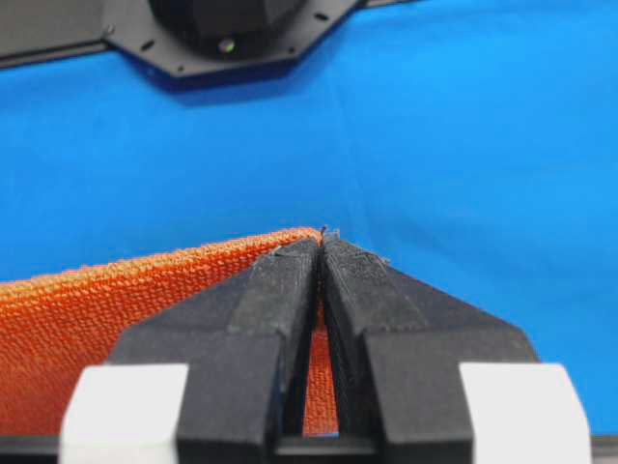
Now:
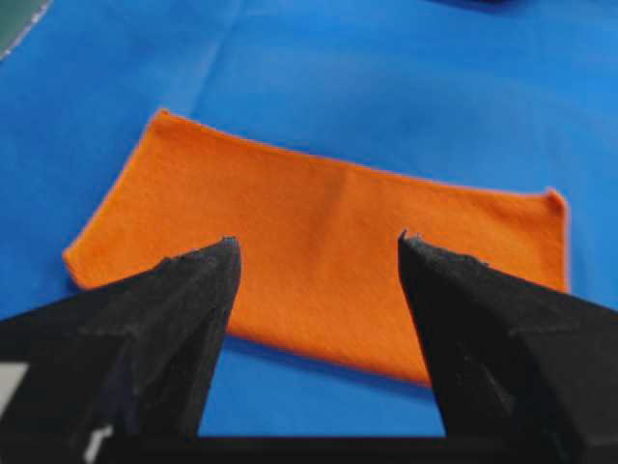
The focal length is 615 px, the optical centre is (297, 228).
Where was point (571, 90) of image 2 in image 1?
[391, 176]
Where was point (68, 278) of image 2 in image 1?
out of view
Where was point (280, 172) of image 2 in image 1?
out of view
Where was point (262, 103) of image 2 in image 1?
out of view
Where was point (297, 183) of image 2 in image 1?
out of view
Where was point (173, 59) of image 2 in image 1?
out of view
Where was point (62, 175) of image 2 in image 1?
out of view
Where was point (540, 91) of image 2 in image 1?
[351, 195]
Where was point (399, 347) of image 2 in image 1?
out of view
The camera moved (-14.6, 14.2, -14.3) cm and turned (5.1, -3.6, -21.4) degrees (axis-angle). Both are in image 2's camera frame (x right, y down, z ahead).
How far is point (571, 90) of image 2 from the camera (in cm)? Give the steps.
In image 1: (391, 176)
Lens distortion: small
With the camera's turn undone = (391, 176) rotated by (-5.1, 3.6, 21.4) degrees = (433, 275)
Shift in y = 275 - 90 = 185 px
Pixels from centre = 275 - 228 = 47 px
Depth = (focal length · move down - pixels from centre · move ahead) / shift = (615 · 14.2 - 47 · (-14.3)) / 185 = (8733 - (-672.1)) / 185 = 9405.1 / 185 = 50.8 cm
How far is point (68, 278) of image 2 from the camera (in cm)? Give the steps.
In image 1: out of view, so can't triangulate
Depth ≈ 36.5 cm
